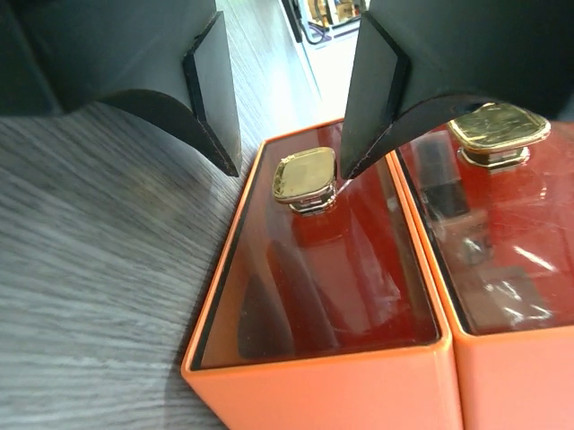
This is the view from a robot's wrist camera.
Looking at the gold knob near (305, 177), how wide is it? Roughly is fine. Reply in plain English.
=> Around 1 inch, I'd say.
